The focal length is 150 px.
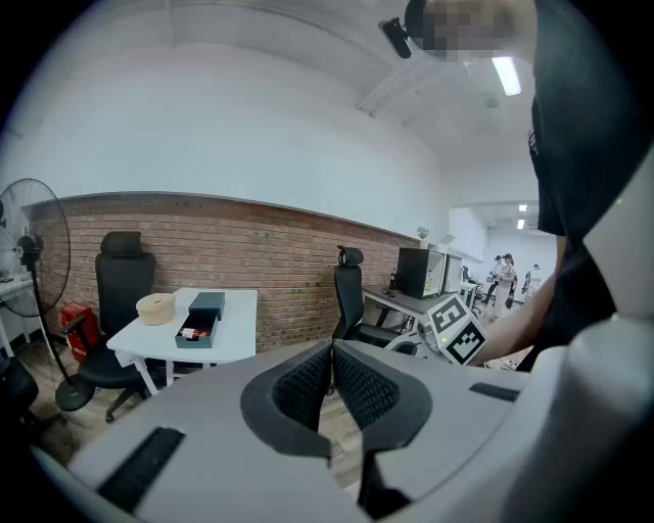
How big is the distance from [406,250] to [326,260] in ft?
2.769

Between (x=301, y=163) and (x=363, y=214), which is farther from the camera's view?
(x=363, y=214)

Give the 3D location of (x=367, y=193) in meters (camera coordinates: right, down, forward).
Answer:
(0.397, -0.725, 1.483)

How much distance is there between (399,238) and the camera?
2007 mm

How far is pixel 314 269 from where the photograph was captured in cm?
145.8

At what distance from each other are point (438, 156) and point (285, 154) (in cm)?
290.3

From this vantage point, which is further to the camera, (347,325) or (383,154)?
(383,154)

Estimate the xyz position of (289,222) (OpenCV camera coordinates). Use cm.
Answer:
(-33.9, -36.2, 128.9)

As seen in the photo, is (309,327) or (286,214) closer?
(286,214)

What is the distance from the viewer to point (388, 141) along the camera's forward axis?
1.568 meters

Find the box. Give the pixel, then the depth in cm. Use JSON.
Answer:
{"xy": [200, 322], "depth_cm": 56.5}

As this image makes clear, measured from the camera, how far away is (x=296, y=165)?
111.9cm

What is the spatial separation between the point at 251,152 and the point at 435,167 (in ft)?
9.579

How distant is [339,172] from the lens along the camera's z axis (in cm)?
130.7

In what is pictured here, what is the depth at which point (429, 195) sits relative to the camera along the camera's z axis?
2.087 m

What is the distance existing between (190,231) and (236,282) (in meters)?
0.539

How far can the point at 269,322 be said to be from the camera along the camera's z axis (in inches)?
51.17

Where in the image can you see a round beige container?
[154,308]

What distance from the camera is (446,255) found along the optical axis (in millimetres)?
1490
